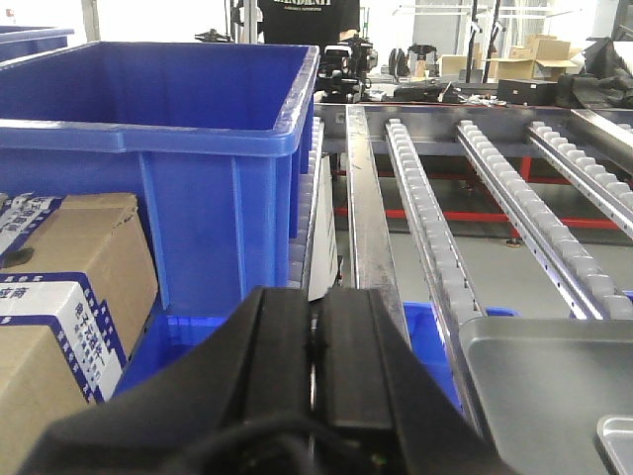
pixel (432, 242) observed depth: 551 millimetres.
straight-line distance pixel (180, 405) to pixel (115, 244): 277 millimetres.
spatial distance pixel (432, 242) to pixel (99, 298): 367 millimetres.
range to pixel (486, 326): 422 millimetres.
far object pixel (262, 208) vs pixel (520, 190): Pixel (520, 190).
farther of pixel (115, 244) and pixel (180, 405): Pixel (115, 244).
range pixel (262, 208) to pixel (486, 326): 222 millimetres.
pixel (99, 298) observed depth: 305 millimetres.
